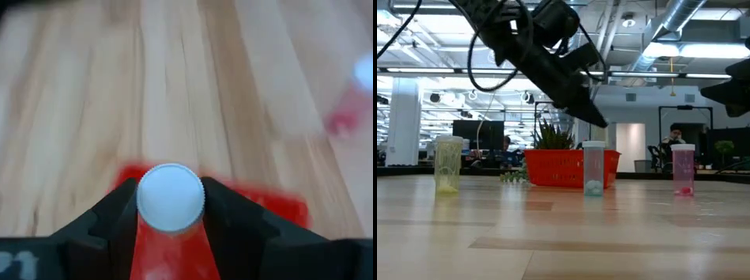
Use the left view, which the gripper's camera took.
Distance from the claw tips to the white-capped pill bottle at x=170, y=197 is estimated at 1.4 centimetres.
